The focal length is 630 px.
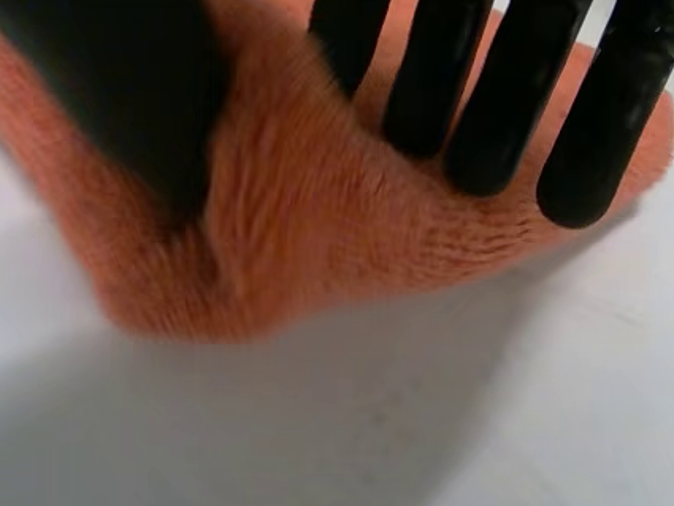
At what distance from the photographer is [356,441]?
11.6 cm

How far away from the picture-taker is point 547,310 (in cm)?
16.5

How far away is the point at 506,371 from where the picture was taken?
143mm

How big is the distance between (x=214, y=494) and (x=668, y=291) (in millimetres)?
160

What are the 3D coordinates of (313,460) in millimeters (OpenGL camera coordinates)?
(-4, -36, -111)

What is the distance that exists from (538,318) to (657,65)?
0.239 feet

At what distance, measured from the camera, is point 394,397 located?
12.6 cm

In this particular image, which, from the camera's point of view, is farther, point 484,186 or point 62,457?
point 484,186

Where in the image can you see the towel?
(311, 235)

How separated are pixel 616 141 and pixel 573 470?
0.069 metres

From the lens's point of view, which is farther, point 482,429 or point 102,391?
point 482,429

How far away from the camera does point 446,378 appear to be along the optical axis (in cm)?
13.5

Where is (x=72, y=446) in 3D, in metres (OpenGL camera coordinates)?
(-0.039, -0.029, -0.098)

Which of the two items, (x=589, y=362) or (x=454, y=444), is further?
(x=589, y=362)

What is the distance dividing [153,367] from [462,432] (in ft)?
0.199

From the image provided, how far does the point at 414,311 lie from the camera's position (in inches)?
5.72

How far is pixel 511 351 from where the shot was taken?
0.486 feet

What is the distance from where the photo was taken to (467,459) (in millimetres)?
123
